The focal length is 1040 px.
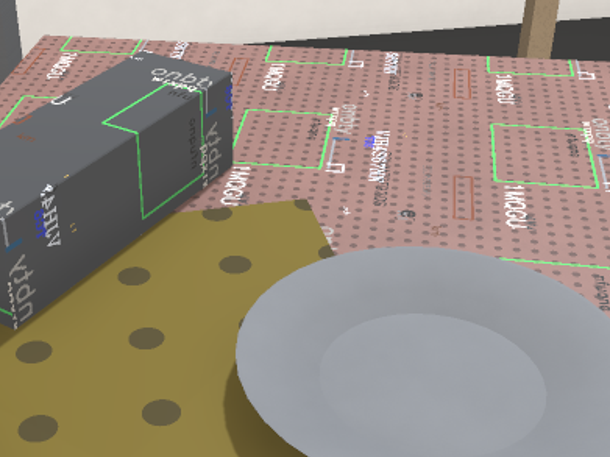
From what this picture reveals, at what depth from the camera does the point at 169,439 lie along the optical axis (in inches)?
18.75

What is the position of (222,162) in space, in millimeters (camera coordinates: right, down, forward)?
(-54, -43, 686)

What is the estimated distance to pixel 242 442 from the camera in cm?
47.7

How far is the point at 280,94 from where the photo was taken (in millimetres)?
801

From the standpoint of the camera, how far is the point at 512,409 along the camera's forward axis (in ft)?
1.633

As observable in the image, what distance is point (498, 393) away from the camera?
50.7 centimetres

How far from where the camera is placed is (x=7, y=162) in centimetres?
55.7

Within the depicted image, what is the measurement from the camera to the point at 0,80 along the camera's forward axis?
81.83 inches

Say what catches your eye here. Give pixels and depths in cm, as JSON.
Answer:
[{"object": "plate", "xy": [440, 373], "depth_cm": 51.8}, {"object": "box", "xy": [67, 184], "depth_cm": 54.7}]

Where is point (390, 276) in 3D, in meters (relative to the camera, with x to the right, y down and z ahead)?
(0.045, 0.026, 0.571)

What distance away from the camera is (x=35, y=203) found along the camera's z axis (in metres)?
0.527
